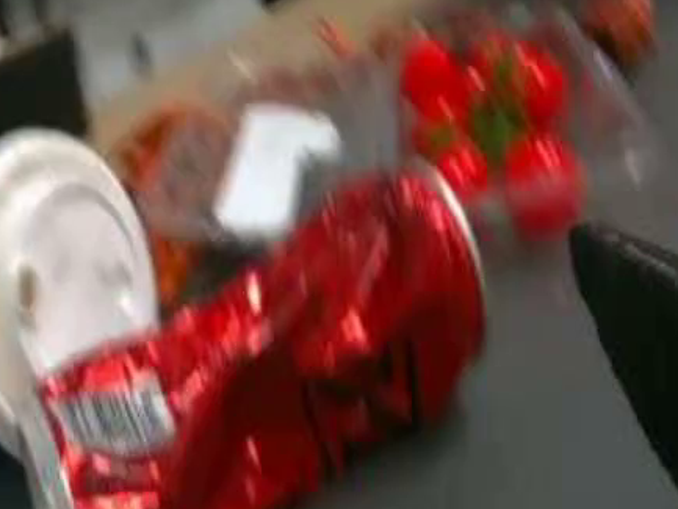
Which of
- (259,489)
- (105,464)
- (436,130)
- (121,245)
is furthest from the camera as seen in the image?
(436,130)

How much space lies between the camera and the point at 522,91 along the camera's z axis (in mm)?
382

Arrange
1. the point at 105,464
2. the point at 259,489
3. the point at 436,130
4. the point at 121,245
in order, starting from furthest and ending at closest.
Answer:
the point at 436,130 > the point at 121,245 > the point at 259,489 > the point at 105,464

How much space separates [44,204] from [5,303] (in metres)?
0.03

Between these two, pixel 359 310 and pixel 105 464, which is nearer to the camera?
pixel 105 464

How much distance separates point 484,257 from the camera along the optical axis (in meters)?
0.32

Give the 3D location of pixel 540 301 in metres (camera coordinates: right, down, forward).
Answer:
(0.070, 0.012, 0.293)

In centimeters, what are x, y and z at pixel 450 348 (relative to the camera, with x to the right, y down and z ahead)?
(3.0, 2.0, 22.7)

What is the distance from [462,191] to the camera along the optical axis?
0.32 metres

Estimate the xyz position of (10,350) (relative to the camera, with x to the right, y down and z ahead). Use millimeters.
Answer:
(-99, 22, 217)

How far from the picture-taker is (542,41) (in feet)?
1.52

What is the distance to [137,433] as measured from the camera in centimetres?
18.7

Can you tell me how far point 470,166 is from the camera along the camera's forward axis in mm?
325

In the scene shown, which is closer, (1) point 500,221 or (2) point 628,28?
(1) point 500,221

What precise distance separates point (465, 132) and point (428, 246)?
0.538ft

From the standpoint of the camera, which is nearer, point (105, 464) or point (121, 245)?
point (105, 464)

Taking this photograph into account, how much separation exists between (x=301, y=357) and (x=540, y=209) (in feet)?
0.42

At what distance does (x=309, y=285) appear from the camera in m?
0.22

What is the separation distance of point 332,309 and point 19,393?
96 millimetres

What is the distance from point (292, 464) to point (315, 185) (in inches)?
6.39

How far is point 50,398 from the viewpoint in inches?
7.33

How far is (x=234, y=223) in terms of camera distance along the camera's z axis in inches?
12.86

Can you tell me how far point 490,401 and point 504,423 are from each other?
0.01 m
